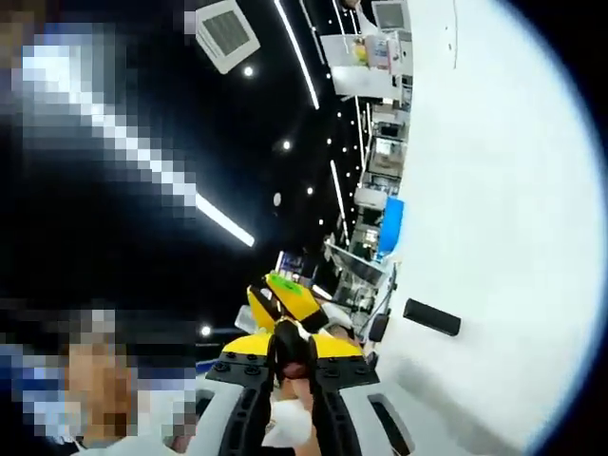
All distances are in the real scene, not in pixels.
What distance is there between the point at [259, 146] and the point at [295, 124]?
Measured point to point, the point at [259, 146] and the point at [295, 124] are 3.8 ft apart.
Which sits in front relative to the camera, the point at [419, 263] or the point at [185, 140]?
Looking at the point at [419, 263] and the point at [185, 140], what sits nearer the lens is the point at [419, 263].
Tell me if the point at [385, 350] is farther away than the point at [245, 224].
no
